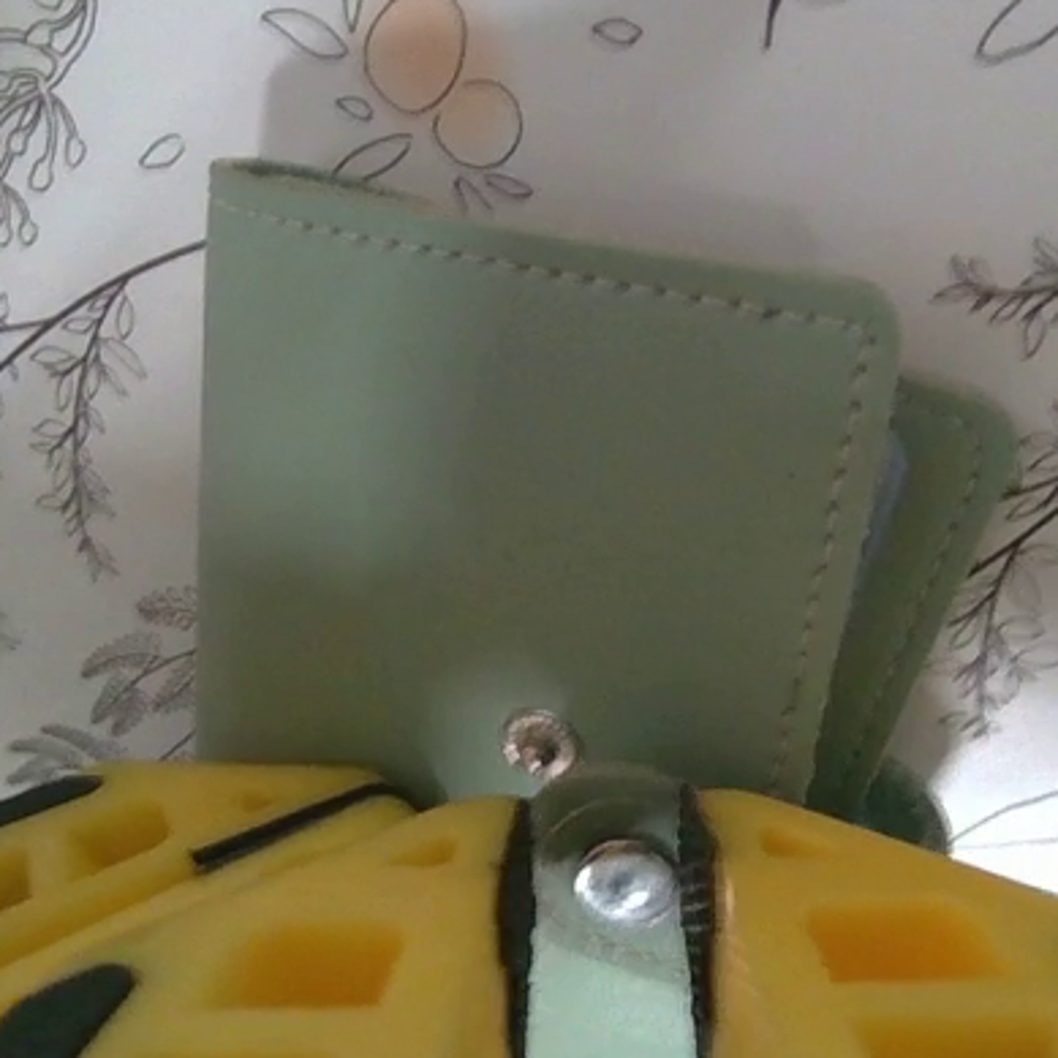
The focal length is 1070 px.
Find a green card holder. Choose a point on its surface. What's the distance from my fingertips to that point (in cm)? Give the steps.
Where the fingertips would meet: at (606, 841), depth: about 9.3 cm
Green card holder: at (564, 477), depth: about 9.5 cm
Forward = object depth - fingertip depth = 9.5 - 9.3 = 0.2 cm
Right of the fingertips: about -0.4 cm
Down from the fingertips: about -3.2 cm
Total distance = sqrt(forward^2 + right^2 + down^2) = sqrt(0.2^2 + (-0.4)^2 + (-3.2)^2) = 3.2 cm
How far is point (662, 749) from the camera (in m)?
0.102
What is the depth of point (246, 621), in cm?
12.1
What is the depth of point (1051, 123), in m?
0.090
